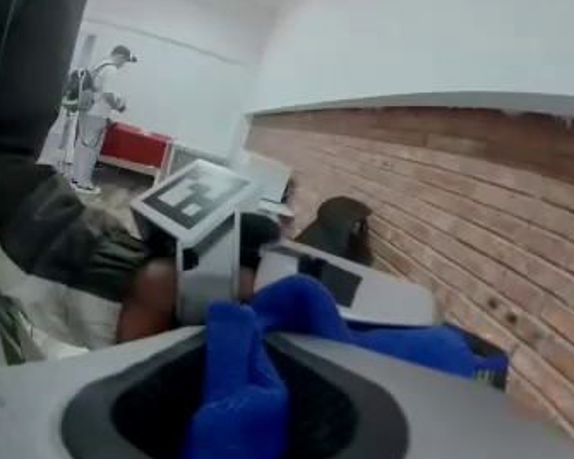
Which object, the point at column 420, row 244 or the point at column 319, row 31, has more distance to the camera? The point at column 319, row 31.
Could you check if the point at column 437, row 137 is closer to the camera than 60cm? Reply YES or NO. NO.
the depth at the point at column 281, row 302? Roughly 11.1cm.
